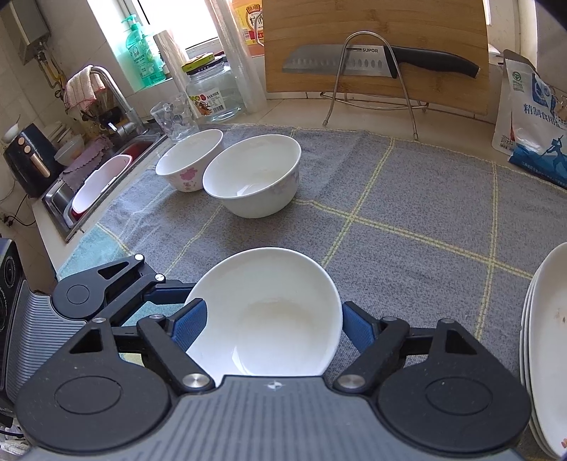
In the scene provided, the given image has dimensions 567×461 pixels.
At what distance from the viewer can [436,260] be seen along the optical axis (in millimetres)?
202

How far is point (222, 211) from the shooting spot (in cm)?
31.7

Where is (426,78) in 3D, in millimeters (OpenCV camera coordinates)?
(200, -216, 254)

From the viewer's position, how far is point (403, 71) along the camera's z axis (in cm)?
26.6

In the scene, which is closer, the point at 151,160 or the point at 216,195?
the point at 216,195

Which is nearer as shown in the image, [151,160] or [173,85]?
[151,160]

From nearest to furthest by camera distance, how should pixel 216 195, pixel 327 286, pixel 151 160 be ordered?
pixel 327 286 < pixel 216 195 < pixel 151 160

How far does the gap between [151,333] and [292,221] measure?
0.692 feet

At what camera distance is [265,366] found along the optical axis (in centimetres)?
14.3

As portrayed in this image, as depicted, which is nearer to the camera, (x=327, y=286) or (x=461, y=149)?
(x=327, y=286)

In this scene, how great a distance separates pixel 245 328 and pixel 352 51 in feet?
1.205

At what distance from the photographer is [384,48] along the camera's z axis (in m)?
0.255

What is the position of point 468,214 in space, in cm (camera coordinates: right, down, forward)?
(19.9, -2.9, 21.7)

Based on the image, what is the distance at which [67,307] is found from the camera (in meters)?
0.135

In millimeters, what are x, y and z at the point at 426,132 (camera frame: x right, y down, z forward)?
(220, -159, 313)

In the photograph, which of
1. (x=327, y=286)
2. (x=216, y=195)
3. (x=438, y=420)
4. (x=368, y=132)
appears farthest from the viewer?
(x=368, y=132)

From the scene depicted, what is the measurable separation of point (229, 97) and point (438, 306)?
1.697 ft

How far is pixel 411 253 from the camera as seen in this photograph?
8.44 inches

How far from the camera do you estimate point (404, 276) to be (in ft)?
0.667

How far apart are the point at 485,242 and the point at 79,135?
1347mm

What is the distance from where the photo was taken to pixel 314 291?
5.97 inches

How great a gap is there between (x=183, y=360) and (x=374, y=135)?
1.192ft

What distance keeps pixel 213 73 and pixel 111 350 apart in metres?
0.539
